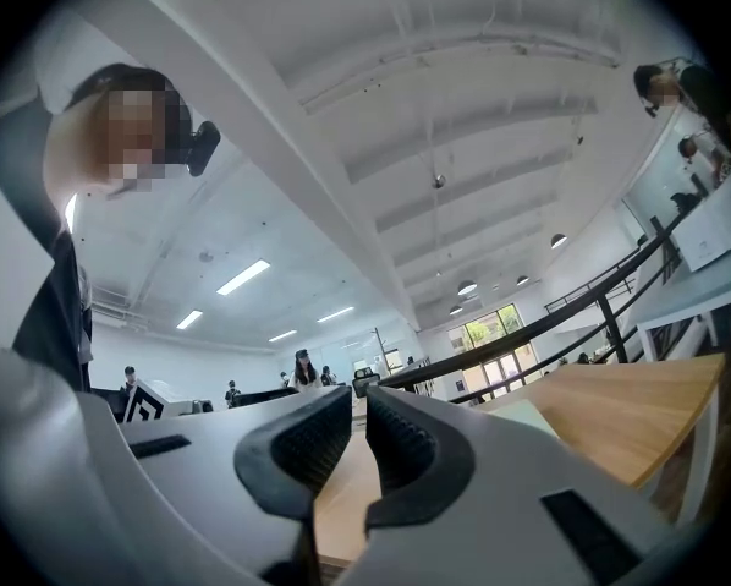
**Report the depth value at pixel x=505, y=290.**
677 centimeters

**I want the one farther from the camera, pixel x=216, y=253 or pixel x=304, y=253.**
pixel x=304, y=253

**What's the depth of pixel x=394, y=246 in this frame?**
471 centimeters

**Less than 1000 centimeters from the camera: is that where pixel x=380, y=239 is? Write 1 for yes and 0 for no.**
1

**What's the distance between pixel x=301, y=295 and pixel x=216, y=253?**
286 centimeters

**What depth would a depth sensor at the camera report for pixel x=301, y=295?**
558 centimeters

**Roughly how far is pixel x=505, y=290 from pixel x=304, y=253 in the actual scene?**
778 centimeters

